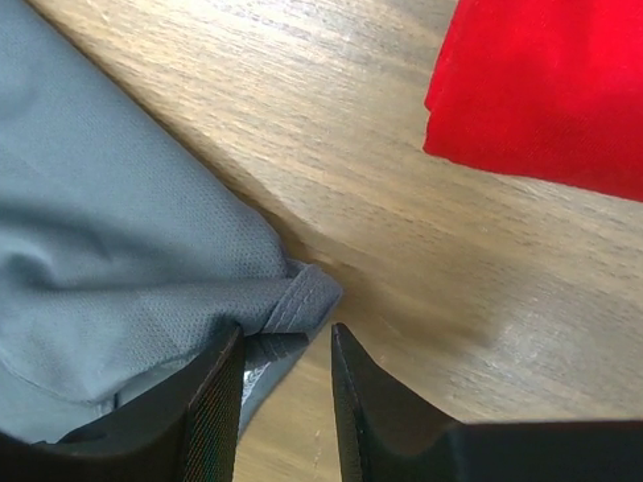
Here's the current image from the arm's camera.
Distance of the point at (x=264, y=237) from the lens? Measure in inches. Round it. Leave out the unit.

6

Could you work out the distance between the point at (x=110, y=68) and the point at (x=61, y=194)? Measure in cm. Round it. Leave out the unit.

5

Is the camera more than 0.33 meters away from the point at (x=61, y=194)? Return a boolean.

false

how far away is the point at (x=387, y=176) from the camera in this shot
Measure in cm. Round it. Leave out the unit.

16

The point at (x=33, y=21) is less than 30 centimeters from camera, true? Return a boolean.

true

